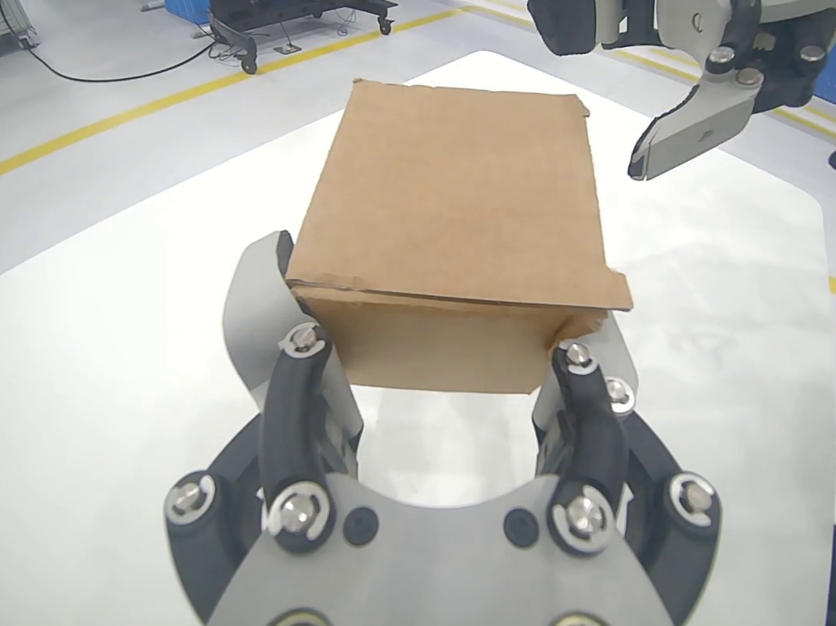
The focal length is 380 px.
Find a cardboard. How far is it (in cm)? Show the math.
Position in the image: (448, 252)
Opposite edges: (301, 228), (603, 249)
Size in the image = √((603 − 301)² + (249 − 228)²) = 303 px
Actual size ≈ 7.6 cm
Distance from the camera = focal length × actual size / size in the image = 380 × 7.6 / 303 = 9.5 cm
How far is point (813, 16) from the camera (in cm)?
13.2
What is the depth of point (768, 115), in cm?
223.6
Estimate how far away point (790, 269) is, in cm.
39.8
